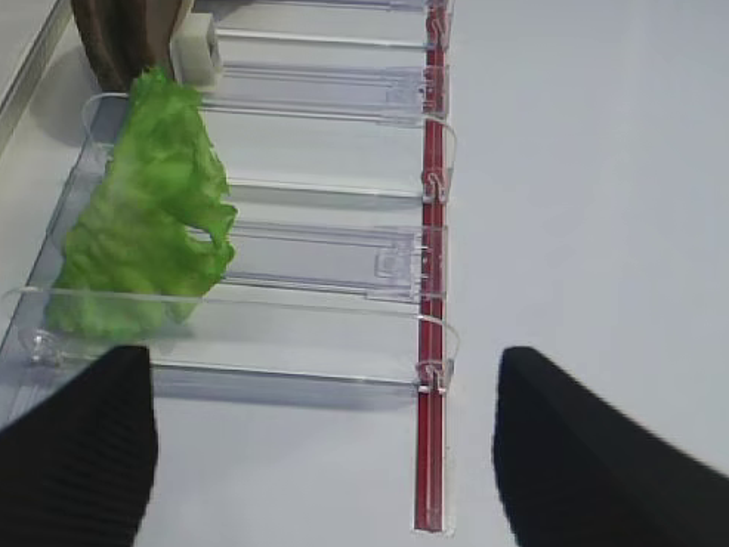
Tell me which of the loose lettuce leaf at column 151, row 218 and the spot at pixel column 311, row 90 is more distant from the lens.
the spot at pixel column 311, row 90

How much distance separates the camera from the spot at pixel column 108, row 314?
28.6 cm

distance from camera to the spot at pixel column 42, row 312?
30.2 cm

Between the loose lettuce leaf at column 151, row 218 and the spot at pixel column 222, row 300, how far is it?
5.5 cm

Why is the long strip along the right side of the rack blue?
It isn't blue; it's red.

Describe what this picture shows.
A piece of leafy greenery lies on the left side of a clear plastic rack with a red strip along its right side, on a pale surface, with two dark gripper fingers at the bottom.

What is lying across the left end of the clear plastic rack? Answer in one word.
Lettuce

